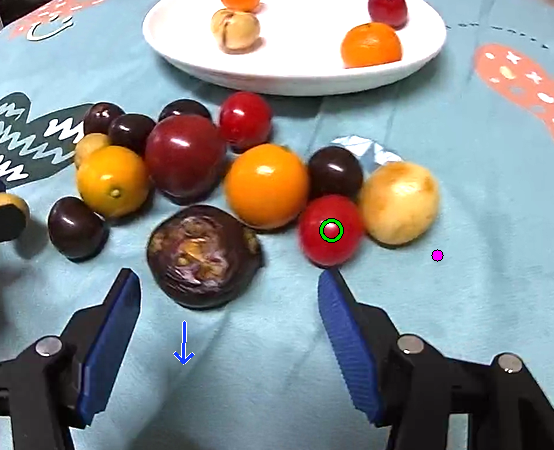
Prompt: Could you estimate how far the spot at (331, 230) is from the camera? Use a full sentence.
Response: In this image, the depth of the spot at (331, 230) is roughly 5.9 inches.

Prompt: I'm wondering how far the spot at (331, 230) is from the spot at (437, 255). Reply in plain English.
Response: Straight-line distance, the spot at (437, 255) to the spot at (331, 230): 2.2 inches.

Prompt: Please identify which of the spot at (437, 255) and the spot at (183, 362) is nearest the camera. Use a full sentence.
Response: Between the spot at (183, 362) and the spot at (437, 255), the nearer to the camera turns out to be the spot at (183, 362).

